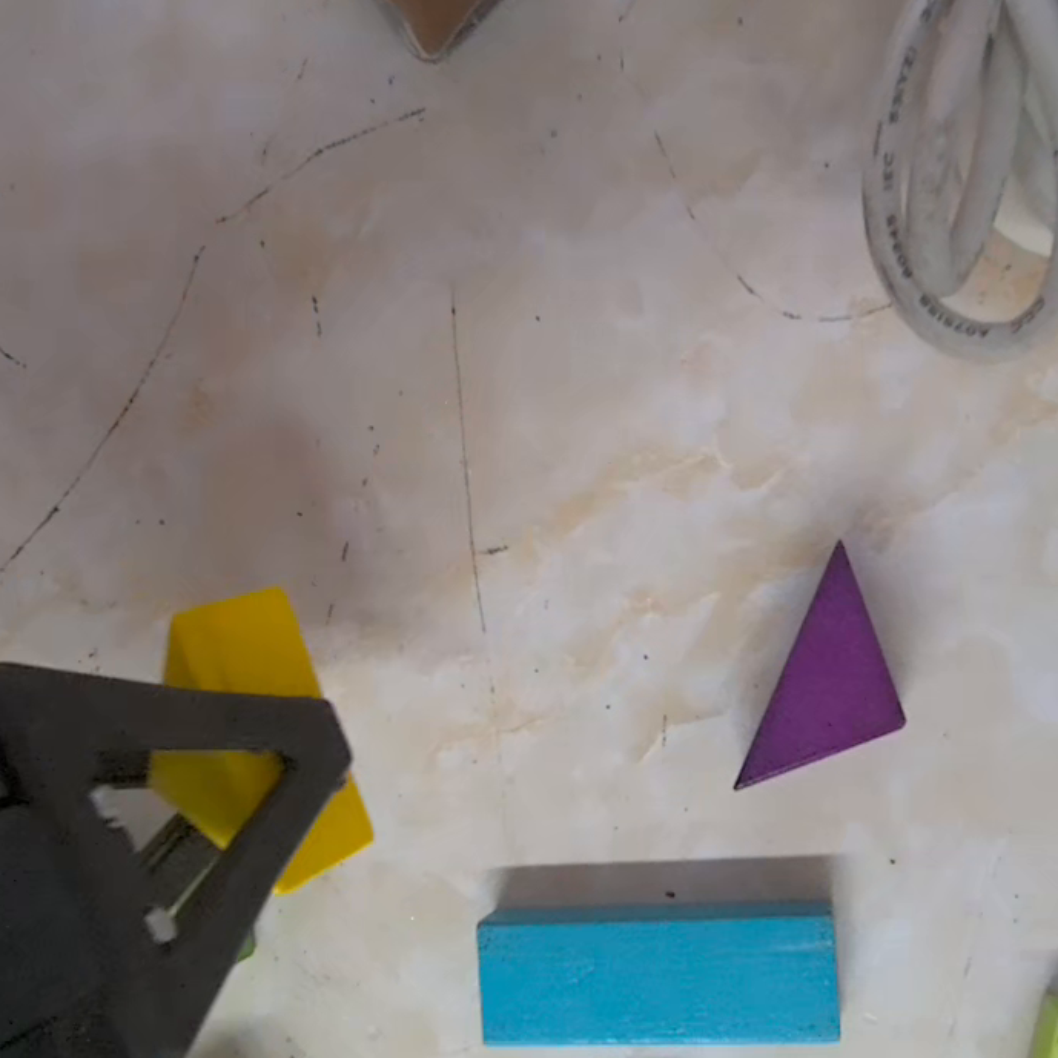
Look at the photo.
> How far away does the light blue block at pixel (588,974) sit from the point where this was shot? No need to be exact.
~26 centimetres.
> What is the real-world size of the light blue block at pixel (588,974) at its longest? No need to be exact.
~9 centimetres.
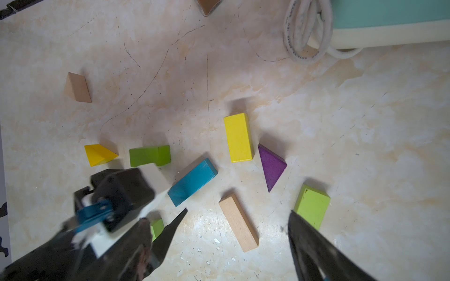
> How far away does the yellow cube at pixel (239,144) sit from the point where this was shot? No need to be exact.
~21 centimetres.
